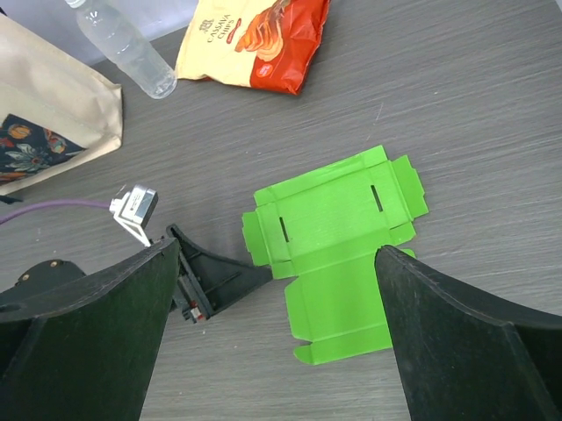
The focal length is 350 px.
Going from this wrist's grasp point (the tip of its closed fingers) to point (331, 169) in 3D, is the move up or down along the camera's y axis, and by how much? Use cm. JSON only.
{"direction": "up", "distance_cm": 6.9}

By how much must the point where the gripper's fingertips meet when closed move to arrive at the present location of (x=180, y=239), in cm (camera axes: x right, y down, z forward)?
(-9.9, 1.2, 19.4)

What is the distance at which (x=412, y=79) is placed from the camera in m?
0.464

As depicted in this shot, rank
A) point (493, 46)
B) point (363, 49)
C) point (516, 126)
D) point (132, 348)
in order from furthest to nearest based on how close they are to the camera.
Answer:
point (363, 49) > point (493, 46) > point (516, 126) > point (132, 348)

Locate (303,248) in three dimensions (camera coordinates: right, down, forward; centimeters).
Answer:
(2.7, 4.9, 43.5)

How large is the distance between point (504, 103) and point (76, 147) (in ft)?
2.143

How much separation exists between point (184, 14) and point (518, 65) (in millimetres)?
591

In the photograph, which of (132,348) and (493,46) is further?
(493,46)

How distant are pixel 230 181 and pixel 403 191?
0.800ft

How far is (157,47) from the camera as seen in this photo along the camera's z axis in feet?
2.231

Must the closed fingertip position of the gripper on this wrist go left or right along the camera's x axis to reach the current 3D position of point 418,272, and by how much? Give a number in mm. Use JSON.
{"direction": "right", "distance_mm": 45}

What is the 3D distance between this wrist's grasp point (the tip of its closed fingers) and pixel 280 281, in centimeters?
29.3

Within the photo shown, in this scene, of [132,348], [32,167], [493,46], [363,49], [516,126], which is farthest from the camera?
[32,167]

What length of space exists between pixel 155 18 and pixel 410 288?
768mm

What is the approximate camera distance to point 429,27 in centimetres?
48.1

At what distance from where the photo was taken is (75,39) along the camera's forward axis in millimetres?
724

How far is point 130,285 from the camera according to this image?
0.103 metres

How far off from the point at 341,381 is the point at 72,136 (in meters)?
0.554

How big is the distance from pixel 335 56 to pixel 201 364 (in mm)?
474

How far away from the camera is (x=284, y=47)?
0.510 meters

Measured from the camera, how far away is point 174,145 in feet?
1.871

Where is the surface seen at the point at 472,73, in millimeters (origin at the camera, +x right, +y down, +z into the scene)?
(245, -176, 438)

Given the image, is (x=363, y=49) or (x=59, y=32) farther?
(x=59, y=32)

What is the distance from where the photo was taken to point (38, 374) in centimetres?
6.5

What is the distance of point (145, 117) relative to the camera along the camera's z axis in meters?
0.617

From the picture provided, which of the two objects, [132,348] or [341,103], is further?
[341,103]

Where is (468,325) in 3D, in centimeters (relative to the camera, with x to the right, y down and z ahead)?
(4.2, 2.6, 7.6)
